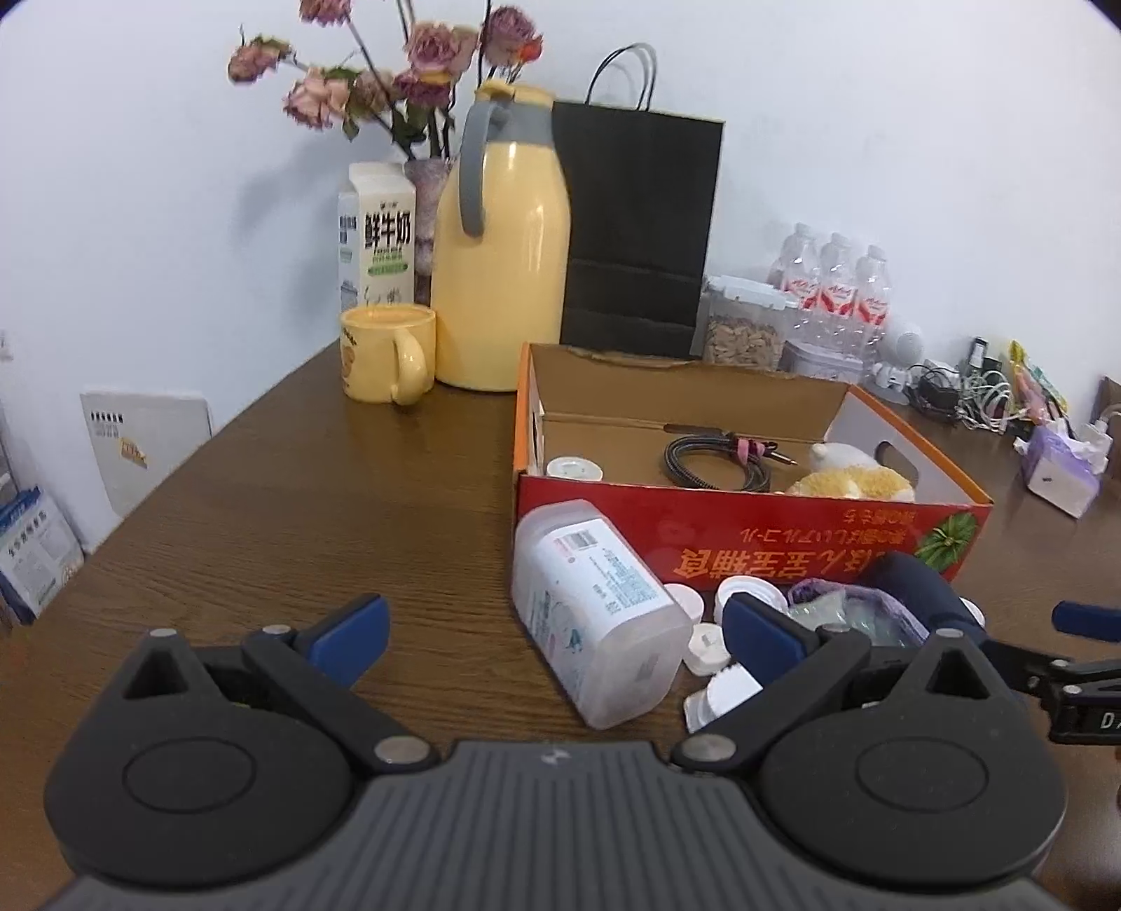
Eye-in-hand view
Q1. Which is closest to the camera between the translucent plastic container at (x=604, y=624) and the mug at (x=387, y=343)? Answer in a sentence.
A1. The translucent plastic container is nearer the lens.

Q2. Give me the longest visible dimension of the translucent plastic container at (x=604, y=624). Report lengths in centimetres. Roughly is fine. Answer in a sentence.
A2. I'd put the translucent plastic container at (x=604, y=624) at 10 cm.

